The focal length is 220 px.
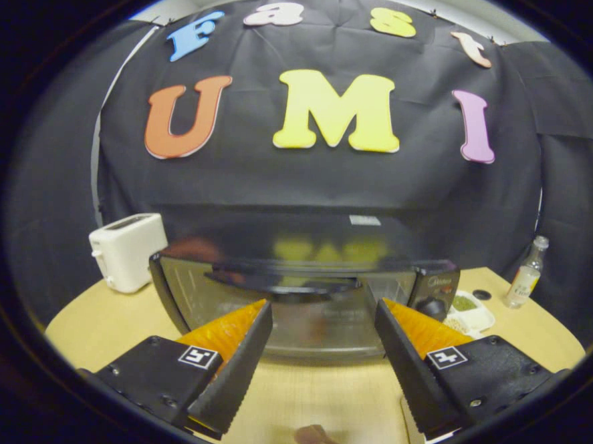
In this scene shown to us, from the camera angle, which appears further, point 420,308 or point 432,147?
point 432,147

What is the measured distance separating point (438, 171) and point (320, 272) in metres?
0.569

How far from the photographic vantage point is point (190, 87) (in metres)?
0.492

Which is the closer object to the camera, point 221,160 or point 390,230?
point 390,230

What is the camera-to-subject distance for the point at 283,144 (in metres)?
0.546

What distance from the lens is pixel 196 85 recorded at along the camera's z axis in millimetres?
491

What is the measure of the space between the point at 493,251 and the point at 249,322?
2.967ft

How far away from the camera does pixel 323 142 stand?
541 millimetres

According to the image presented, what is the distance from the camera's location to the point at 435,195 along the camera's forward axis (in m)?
0.541

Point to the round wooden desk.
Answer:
(94, 323)

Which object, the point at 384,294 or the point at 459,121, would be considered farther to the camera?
the point at 459,121

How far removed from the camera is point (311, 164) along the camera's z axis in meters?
0.555

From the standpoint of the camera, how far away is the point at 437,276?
16.3cm

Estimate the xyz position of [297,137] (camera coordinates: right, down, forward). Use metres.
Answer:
(-0.004, -0.261, 0.540)

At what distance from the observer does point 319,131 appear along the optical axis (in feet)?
1.757

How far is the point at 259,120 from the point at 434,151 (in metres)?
0.520

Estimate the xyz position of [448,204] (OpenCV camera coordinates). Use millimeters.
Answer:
(466, -62, 542)
